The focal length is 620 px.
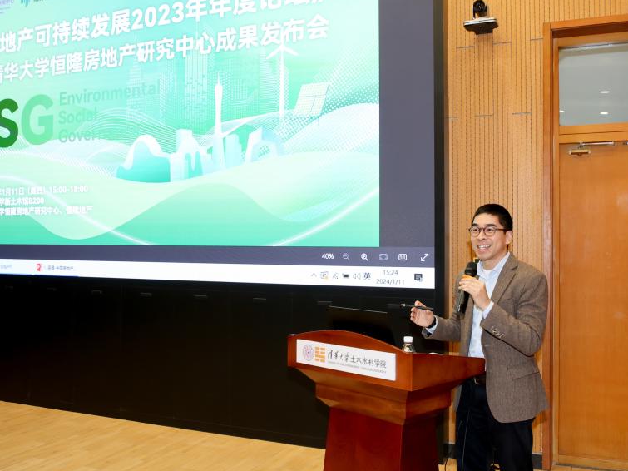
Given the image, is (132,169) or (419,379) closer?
(419,379)

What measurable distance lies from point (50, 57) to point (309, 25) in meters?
2.19

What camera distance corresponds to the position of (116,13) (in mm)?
4524

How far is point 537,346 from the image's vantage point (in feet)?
7.45

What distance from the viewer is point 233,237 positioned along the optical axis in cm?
408

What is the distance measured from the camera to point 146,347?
4496 millimetres

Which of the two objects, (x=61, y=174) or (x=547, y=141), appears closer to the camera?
(x=547, y=141)

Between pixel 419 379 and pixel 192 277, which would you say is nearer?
pixel 419 379

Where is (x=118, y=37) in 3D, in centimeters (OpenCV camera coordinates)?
(-143, -145, 452)

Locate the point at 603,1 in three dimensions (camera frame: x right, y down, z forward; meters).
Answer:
(1.67, -1.35, 3.55)

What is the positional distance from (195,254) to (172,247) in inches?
7.6

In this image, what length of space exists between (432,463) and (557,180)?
2.14 metres

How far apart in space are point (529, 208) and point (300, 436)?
2031 mm

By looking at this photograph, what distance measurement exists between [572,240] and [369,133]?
4.62 feet

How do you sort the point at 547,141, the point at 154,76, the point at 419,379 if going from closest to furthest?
the point at 419,379, the point at 547,141, the point at 154,76

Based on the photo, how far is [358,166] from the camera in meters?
3.78

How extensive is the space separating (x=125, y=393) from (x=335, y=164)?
2.33m

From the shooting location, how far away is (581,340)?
3.75m

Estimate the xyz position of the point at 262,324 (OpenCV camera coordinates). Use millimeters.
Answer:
(-342, 593, 4104)

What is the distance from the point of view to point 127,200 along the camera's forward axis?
442 centimetres

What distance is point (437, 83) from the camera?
3.63 metres

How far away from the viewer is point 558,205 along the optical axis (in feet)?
12.4

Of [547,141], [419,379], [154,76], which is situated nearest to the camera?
[419,379]
